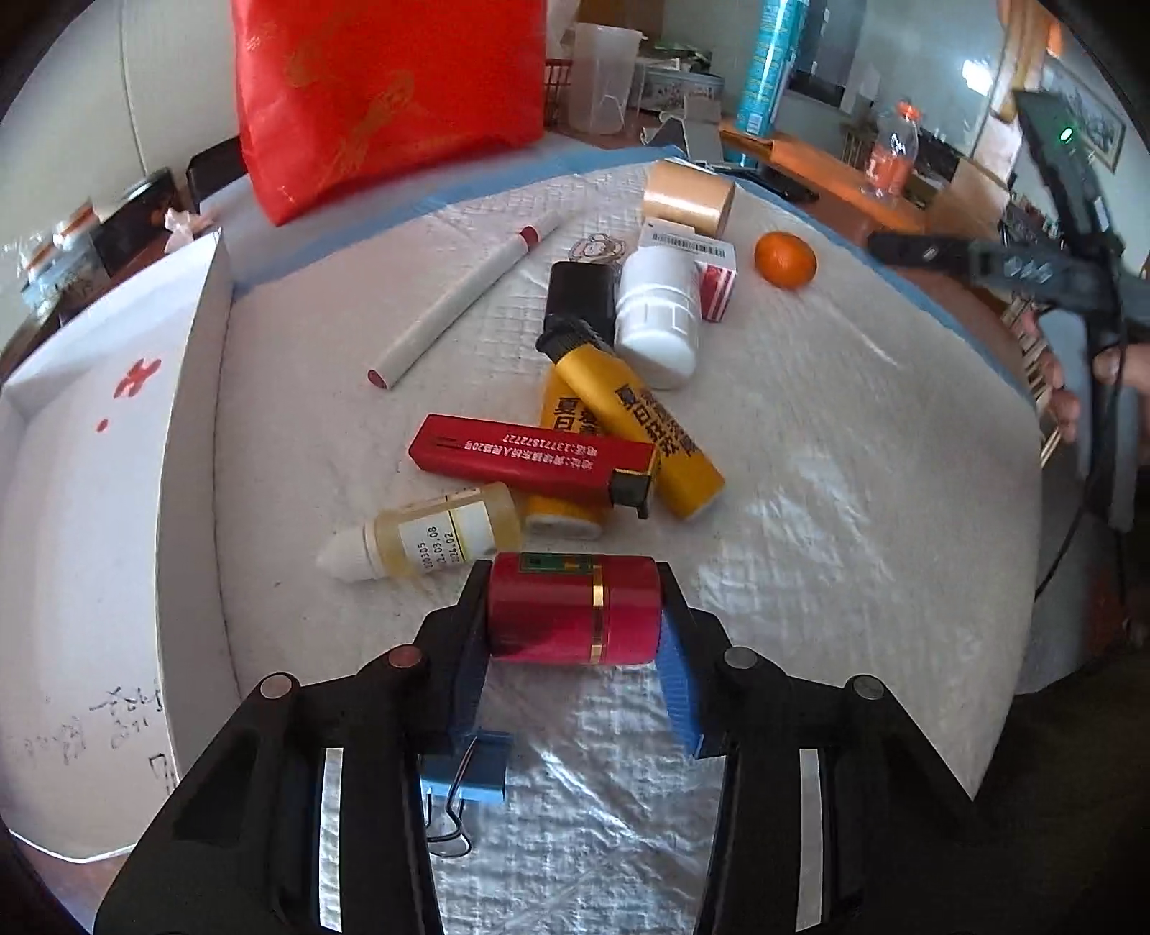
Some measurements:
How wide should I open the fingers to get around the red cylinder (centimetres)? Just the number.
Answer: 2.7
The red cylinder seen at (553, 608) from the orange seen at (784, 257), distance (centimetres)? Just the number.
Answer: 24.6
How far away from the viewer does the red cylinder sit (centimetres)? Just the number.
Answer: 9.7
